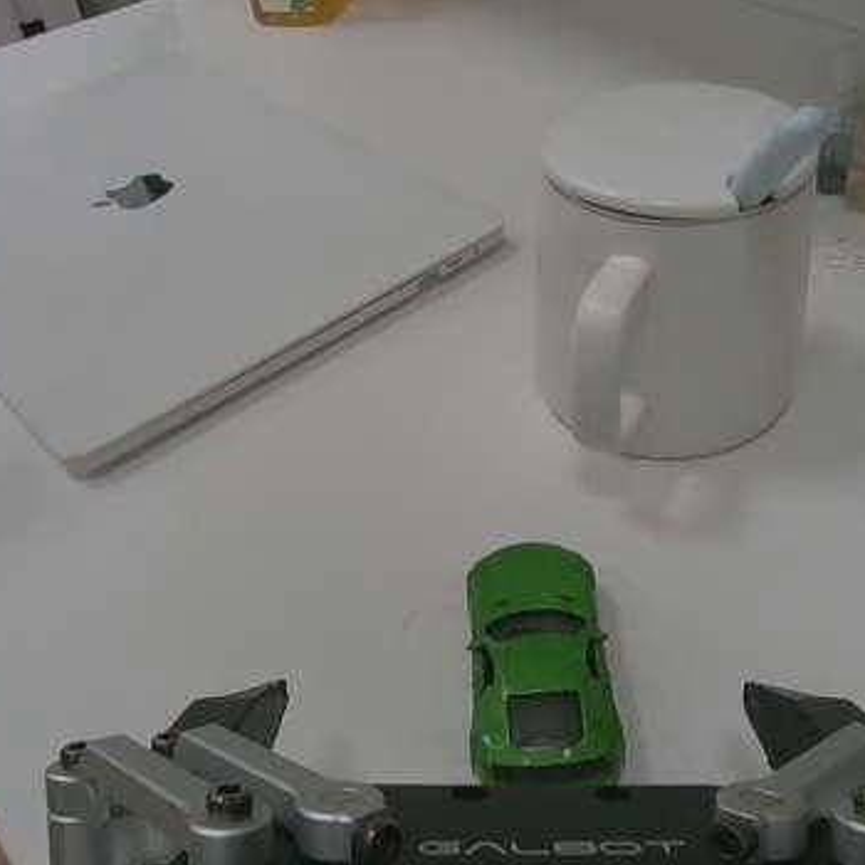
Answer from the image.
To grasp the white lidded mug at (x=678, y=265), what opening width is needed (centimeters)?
Just about 8.5 centimeters.
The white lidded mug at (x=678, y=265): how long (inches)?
Approximately 4.8 inches.
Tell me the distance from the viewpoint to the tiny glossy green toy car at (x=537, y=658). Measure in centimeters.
Looks like 24.8 centimeters.
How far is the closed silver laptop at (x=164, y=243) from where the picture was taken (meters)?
The closed silver laptop at (x=164, y=243) sits about 0.432 meters away.
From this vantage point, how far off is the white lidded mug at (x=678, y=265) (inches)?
It's about 10.8 inches away.
